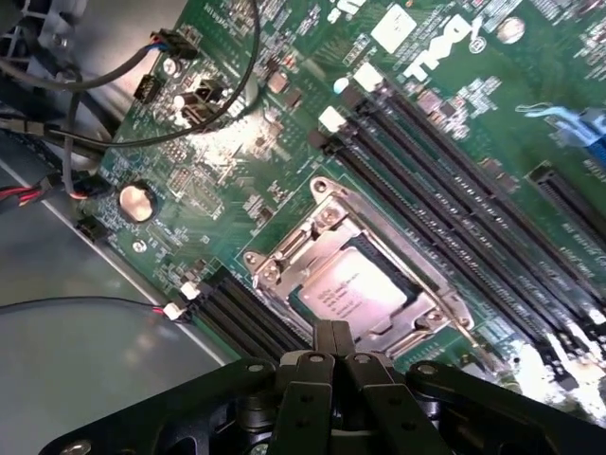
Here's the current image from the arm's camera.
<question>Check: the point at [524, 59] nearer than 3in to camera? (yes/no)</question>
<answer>no</answer>
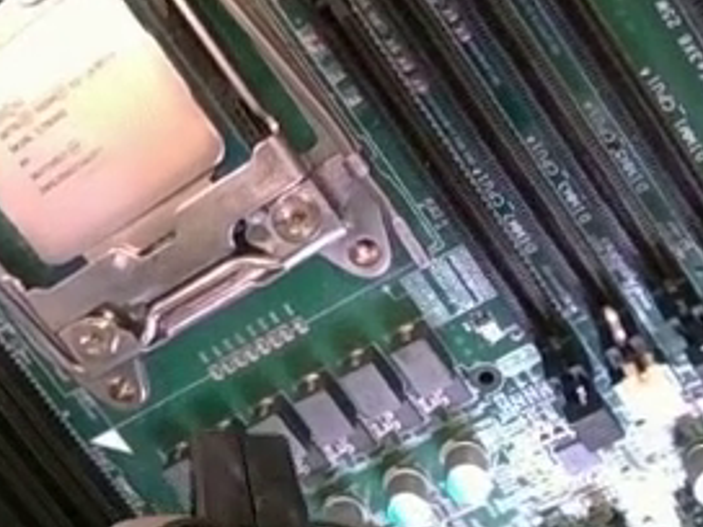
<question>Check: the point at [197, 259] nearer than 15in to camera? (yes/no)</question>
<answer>yes</answer>
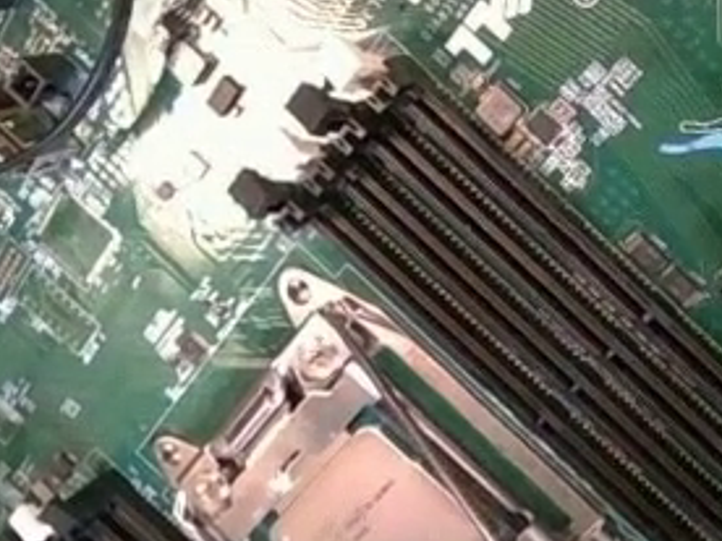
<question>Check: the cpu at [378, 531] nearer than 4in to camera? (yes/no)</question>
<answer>no</answer>
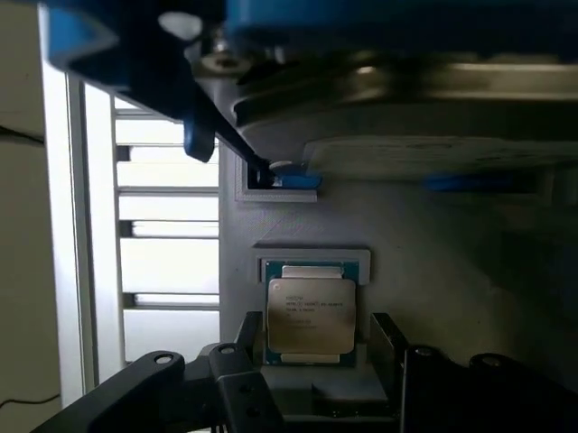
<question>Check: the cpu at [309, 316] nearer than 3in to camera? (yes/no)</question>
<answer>no</answer>
